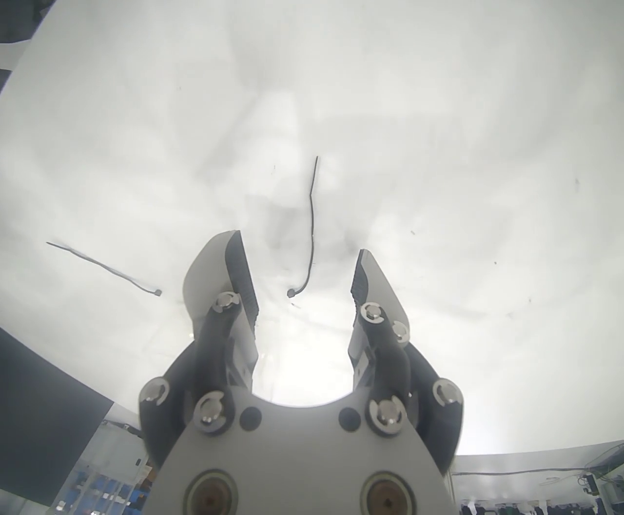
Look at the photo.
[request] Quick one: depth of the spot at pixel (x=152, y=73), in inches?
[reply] around 3.6 inches
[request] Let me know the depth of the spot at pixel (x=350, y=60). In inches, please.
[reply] around 3.2 inches
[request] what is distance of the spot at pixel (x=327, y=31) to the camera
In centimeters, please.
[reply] around 7.6 centimeters
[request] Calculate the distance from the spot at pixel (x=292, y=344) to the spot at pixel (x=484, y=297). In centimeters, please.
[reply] around 14.9 centimeters
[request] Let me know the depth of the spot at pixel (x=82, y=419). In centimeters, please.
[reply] around 59.4 centimeters
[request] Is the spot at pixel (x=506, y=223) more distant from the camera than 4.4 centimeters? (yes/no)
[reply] yes
